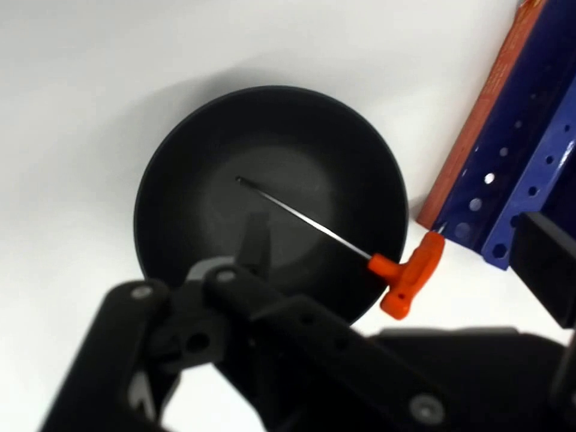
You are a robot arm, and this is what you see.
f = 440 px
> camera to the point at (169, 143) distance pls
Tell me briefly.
29.8 cm.
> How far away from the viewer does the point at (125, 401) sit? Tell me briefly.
About 7.5 cm.
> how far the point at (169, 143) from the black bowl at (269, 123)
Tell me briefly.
Straight line: 8.0 cm.
